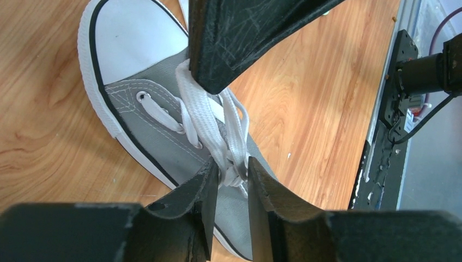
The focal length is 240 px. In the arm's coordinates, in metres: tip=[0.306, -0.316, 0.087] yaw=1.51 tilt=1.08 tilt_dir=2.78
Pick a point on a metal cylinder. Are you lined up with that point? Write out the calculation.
Metal cylinder: at (420, 73)
Where the gripper would land if lowered straight down: (232, 160)
Offset right in the image ≈ 0.376 m
Offset up in the image ≈ 0.143 m
Image right, in the arm's axes = (cos(yaw), sin(yaw)) = (cos(1.51), sin(1.51)) = (0.061, 0.998)
Image up, in the arm's axes = (-sin(yaw), cos(yaw)) = (-0.998, 0.061)
Move = offset right × image right + offset up × image up = 0.376 × (0.061, 0.998) + 0.143 × (-0.998, 0.061) = (-0.120, 0.384) m
Goal = tip + move = (0.306, -0.316) + (-0.120, 0.384) = (0.186, 0.068) m
Length of the move = √((-0.120)² + 0.384²) = 0.402 m
Lined up (within 0.02 m)? 0.402 ≥ 0.02, so no
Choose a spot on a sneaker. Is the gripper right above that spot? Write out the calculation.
Sneaker: at (151, 103)
Where the gripper would land if lowered straight down: (232, 160)
Offset right in the image ≈ -0.045 m
Offset up in the image ≈ 0.036 m
Image right, in the arm's axes = (cos(yaw), sin(yaw)) = (cos(1.51), sin(1.51)) = (0.061, 0.998)
Image up, in the arm's axes = (-sin(yaw), cos(yaw)) = (-0.998, 0.061)
Move = offset right × image right + offset up × image up = -0.045 × (0.061, 0.998) + 0.036 × (-0.998, 0.061) = (-0.039, -0.043) m
Goal = tip + move = (0.306, -0.316) + (-0.039, -0.043) = (0.267, -0.359) m
Length of the move = √((-0.039)² + (-0.043)²) = 0.058 m
Lined up (within 0.02 m)? 0.058 ≥ 0.02, so no
